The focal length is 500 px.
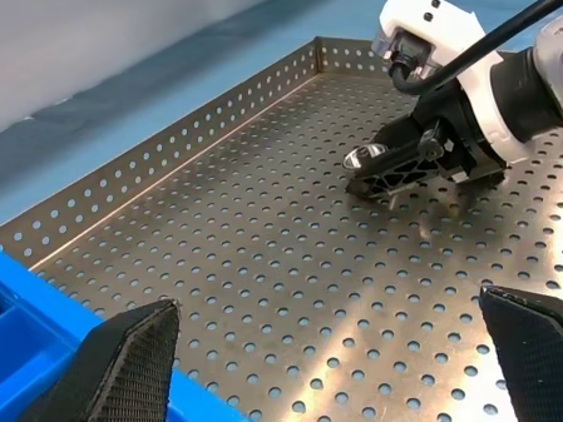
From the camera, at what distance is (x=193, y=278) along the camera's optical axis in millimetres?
320

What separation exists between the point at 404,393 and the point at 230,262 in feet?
0.475

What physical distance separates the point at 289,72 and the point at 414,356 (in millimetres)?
364

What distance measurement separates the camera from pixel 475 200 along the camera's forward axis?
0.339 meters

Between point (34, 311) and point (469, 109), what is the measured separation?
0.261 metres

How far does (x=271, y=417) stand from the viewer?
0.232 metres

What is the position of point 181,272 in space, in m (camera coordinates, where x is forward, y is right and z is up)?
(0.328, -0.067, -0.042)

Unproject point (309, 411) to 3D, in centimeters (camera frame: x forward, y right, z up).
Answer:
(23.2, 1.3, -9.7)

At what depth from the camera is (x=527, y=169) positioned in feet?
1.177

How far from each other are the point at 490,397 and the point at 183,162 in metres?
0.317

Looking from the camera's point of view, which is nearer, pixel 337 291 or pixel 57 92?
pixel 337 291

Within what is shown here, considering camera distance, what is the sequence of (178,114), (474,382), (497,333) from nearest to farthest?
1. (497,333)
2. (474,382)
3. (178,114)

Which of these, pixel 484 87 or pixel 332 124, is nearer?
pixel 484 87

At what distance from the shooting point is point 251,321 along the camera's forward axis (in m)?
0.283

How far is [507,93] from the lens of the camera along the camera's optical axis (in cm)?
27.9

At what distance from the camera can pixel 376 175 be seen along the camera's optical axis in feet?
1.149

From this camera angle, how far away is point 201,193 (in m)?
0.401

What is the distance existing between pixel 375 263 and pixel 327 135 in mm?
172

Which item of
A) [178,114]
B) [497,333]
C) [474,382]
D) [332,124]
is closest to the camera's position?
[497,333]

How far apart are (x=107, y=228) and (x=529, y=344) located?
349mm

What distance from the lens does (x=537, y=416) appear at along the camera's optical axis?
8.2 centimetres

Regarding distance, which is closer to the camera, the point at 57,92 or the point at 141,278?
the point at 141,278

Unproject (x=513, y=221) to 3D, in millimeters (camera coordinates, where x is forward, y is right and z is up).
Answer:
(317, 149, -7)
